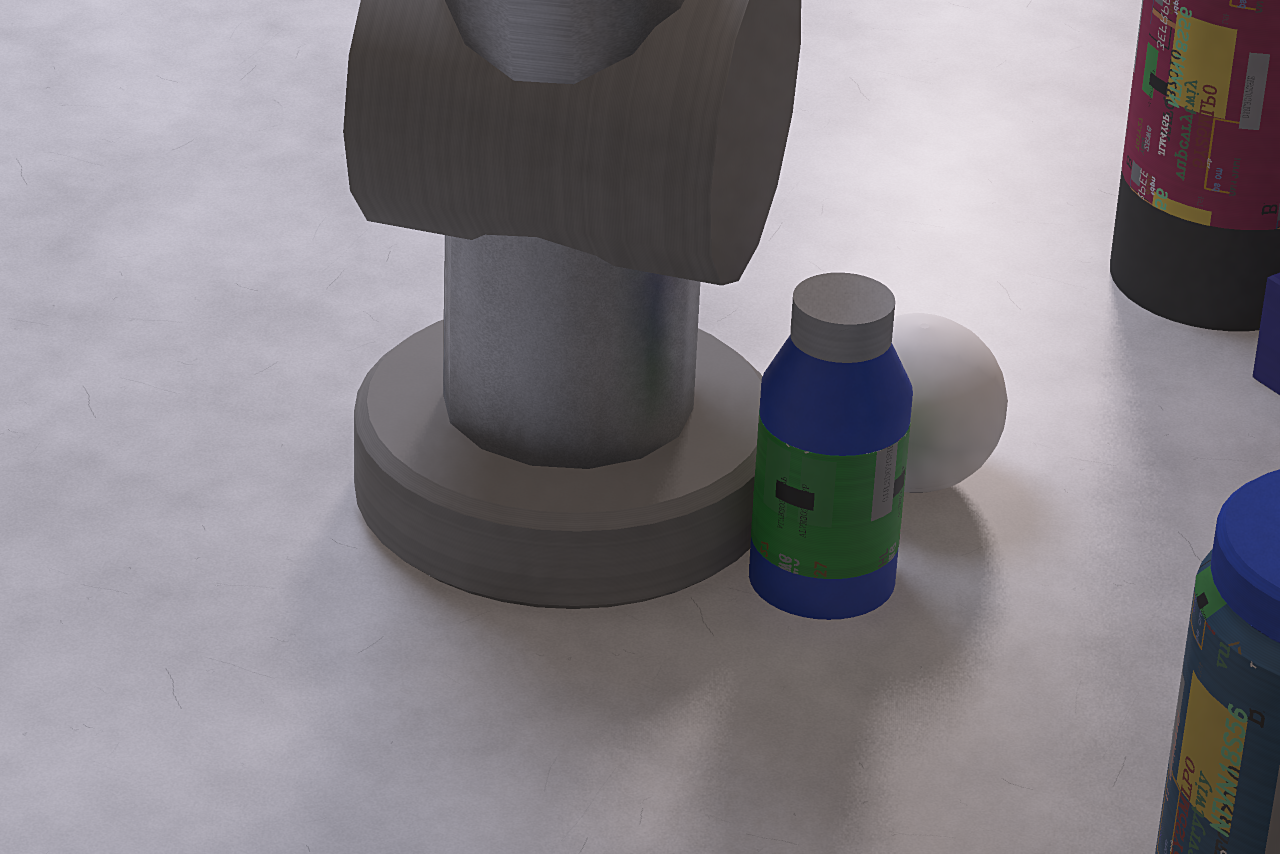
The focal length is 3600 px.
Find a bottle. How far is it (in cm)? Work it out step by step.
Position in the image: (831, 454)
Endpoints: (819, 618), (845, 273)
Span in the image = sqrt((845 - 819)^2 + (618 - 273)^2) = 346 px
Physical span ≈ 10.6 cm
Depth = focal length * physical span / span in the image = 3600 * 10.6 / 346 = 110.3 cm
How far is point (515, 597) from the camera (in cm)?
108.0
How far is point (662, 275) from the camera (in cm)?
106.3
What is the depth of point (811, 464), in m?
1.06
